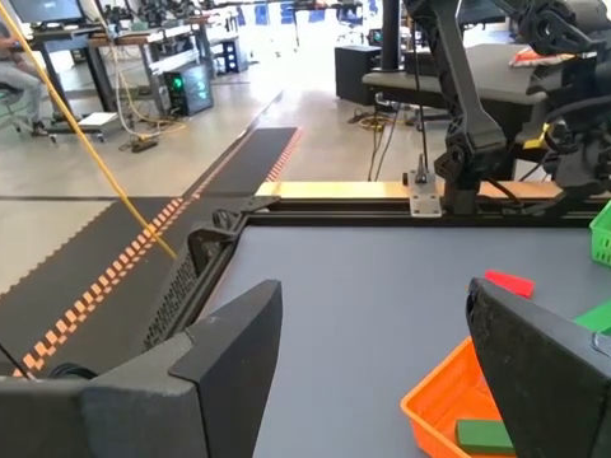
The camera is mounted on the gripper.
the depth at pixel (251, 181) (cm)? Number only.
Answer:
290.5
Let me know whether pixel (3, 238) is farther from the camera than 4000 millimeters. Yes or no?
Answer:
no
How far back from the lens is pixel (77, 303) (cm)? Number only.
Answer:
194.1
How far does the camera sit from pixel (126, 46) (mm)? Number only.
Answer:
4021
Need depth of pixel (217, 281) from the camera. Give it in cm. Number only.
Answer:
59.9
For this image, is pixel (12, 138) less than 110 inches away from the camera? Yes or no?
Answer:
no
